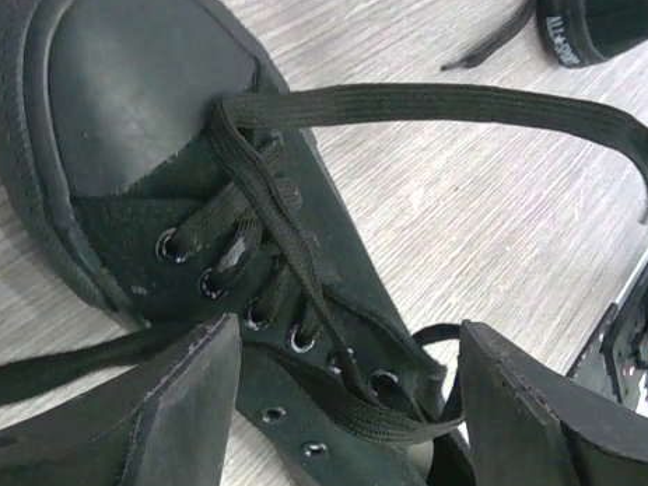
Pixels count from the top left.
Pixel (545, 380) lies at roughly 10 centimeters from the camera.
The depth of pixel (566, 458) is 7 centimeters.
As for pixel (476, 451) and pixel (167, 479), the farther away is pixel (476, 451).
Seen from the camera, pixel (249, 448) lies at a depth of 23 centimeters.
